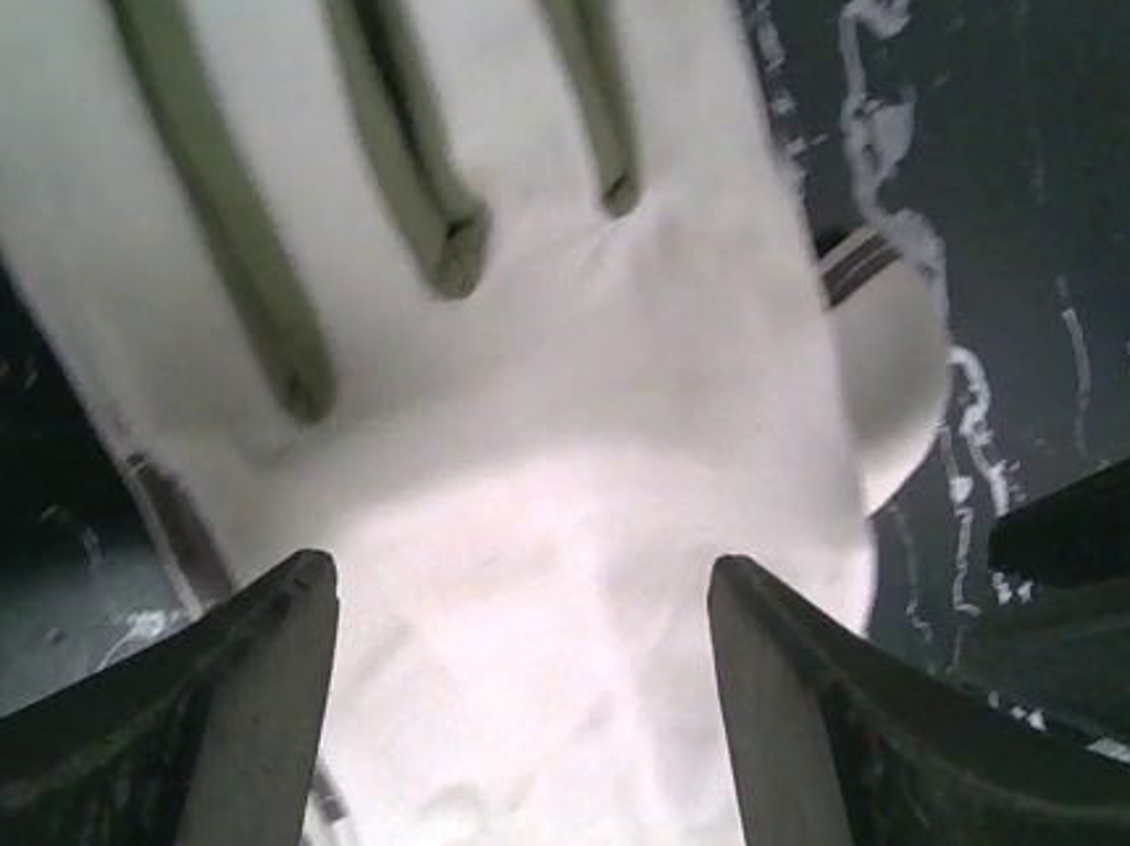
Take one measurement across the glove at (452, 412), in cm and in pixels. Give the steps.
True size ≈ 13.1 cm
Opposite edges: (170, 555), (805, 234)
Apparent size = √((805 - 170)² + (555 - 234)²) = 712 px
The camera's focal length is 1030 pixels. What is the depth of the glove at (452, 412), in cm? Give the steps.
Distance = focal length × true size / apparent size = 1030 × 13.1 / 712 = 19.0 cm
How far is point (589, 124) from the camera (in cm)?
19.0
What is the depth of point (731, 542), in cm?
21.4
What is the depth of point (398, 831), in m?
0.208
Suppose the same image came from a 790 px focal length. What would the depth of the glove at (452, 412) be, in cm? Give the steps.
Distance = focal length × true size / apparent size = 790 × 13.1 / 712 = 14.5 cm
